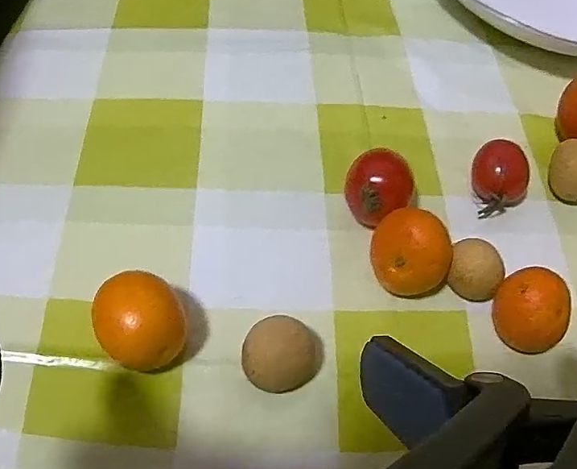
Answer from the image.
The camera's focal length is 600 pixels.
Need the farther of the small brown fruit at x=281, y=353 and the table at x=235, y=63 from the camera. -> The table.
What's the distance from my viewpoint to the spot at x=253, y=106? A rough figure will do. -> 12 in.
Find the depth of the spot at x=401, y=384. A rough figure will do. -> 5 in.
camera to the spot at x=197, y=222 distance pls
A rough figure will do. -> 10 in.
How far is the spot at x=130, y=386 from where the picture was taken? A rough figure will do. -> 8 in.
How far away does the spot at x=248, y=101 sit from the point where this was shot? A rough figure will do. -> 12 in.
